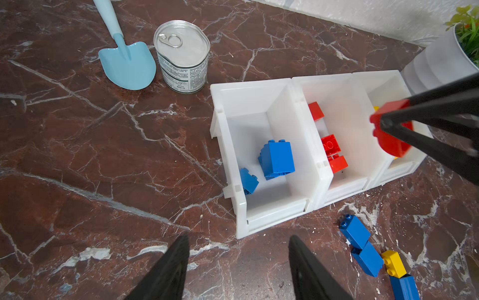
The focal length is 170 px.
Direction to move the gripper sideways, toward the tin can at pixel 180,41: left.
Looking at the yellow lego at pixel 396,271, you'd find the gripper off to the left in this shot.
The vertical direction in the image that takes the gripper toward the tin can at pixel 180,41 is up.
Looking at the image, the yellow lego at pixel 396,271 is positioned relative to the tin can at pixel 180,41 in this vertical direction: down.
